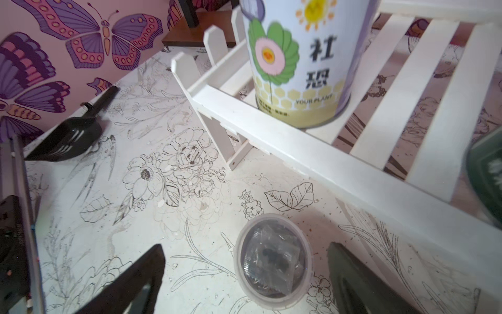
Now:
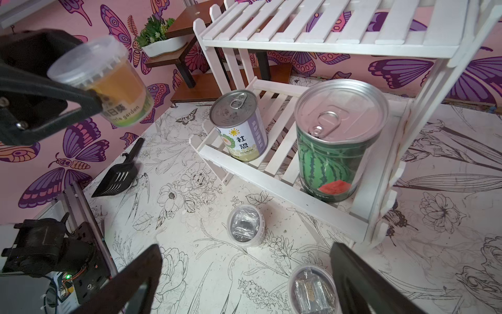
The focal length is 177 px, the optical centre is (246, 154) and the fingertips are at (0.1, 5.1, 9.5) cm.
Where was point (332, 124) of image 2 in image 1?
out of view
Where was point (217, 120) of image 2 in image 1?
out of view
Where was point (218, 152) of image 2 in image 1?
[235, 102]
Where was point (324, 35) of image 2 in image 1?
out of view
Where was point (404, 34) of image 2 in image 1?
out of view
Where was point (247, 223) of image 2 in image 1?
[277, 255]
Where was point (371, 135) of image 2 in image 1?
out of view
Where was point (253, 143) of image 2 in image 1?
[342, 76]
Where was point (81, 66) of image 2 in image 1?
out of view
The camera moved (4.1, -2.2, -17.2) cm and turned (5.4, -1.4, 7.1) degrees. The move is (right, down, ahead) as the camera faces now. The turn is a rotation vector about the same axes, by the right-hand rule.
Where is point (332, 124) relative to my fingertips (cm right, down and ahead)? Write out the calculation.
Same point in image 1: out of view, so can't triangulate
Depth ≈ 15.3 cm
Right of the camera ≈ 7.4 cm
Down from the camera ≈ -2.4 cm
From the fingertips = (right, down, depth) − fingertips = (7.4, -2.4, 15.3) − (0.1, 5.1, 9.5) = (7.3, -7.5, 5.8) cm
Would the fingertips close on that exact spot? no
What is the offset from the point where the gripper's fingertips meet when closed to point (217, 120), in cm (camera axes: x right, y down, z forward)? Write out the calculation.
Same point in image 1: out of view, so can't triangulate
Depth ≈ 25.6 cm
Right of the camera ≈ -4.2 cm
Down from the camera ≈ -4.6 cm
From the fingertips = (right, down, depth) − fingertips = (-4.2, -4.6, 25.6) − (0.1, 5.1, 9.5) = (-4.3, -9.7, 16.1) cm
Would the fingertips close on that exact spot? no
